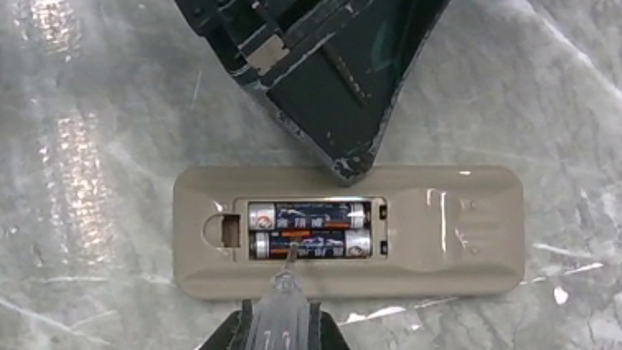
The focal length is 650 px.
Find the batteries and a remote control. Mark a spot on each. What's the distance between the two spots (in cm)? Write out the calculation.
Batteries: pixel (315, 238), depth ≈ 23.6 cm
Remote control: pixel (439, 230), depth ≈ 24.3 cm
Difference across the image ≈ 4.7 cm
Depth difference = 24.3 - 23.6 = 0.7 cm
Straight-line distance = √(difference across the image² + depth difference²) = √(4.7² + 0.7²) = 4.8 cm
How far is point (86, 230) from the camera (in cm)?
25.1
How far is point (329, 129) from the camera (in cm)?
20.6
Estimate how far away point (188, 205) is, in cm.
24.3
